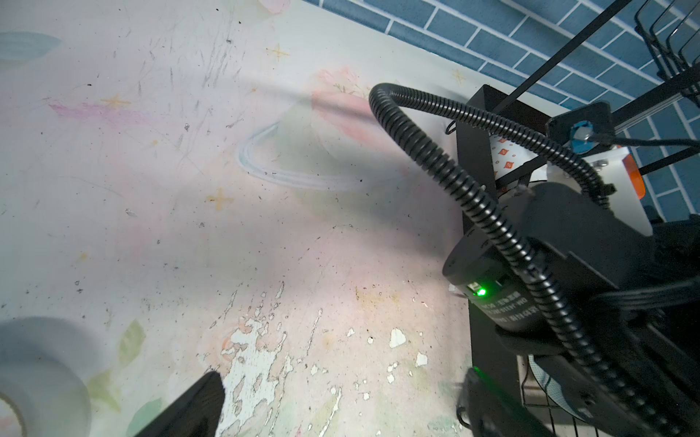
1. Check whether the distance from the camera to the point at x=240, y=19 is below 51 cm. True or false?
true
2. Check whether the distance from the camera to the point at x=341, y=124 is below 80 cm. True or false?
true
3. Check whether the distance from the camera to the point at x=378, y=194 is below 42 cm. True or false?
true
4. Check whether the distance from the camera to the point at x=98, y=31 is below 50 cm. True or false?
true
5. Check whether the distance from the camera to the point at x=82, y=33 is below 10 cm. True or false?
false
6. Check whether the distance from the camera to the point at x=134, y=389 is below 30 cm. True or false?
true
